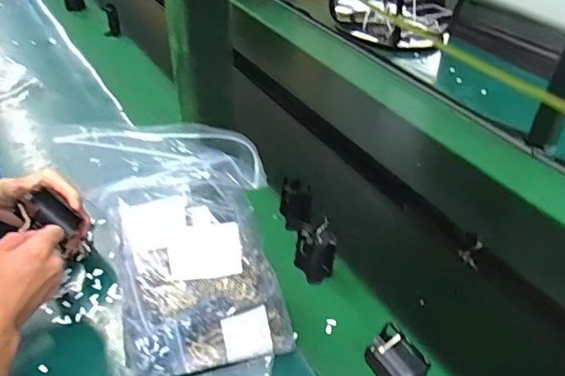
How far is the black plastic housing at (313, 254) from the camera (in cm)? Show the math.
Edge pixels: (324, 217), (314, 284)
True size ≈ 9.2 cm
Size in pixels = sqrt((324 - 314)^2 + (284 - 217)^2) = 68 px
Focal length ≈ 480 px
Distance from the camera = focal length * true size / size in pixels = 480 * 9.2 / 68 = 64.9 cm
